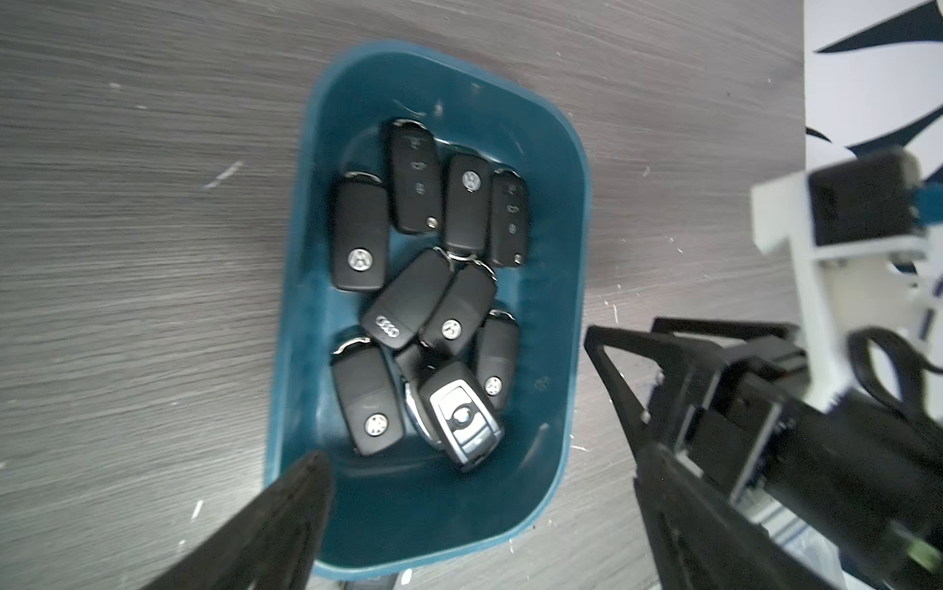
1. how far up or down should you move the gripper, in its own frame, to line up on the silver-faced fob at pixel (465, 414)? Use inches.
In the tool frame, the vertical correction needed to align with the silver-faced fob at pixel (465, 414) is 3.0 in down.
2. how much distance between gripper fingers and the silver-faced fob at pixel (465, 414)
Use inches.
The silver-faced fob at pixel (465, 414) is 4.6 in away.
